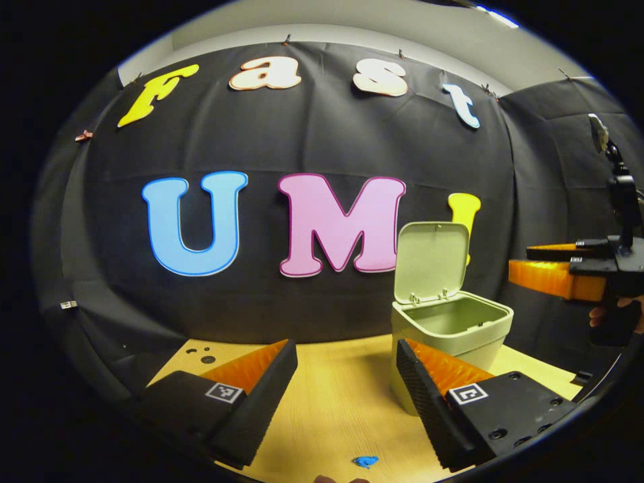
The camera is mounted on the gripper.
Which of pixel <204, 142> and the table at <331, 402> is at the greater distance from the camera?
That would be pixel <204, 142>.
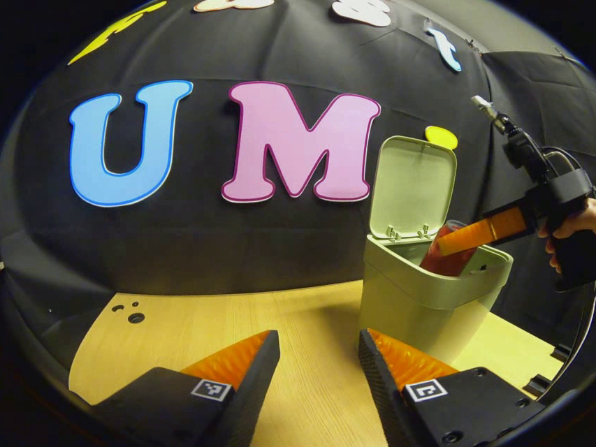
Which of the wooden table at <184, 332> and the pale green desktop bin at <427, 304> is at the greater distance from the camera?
That would be the wooden table.
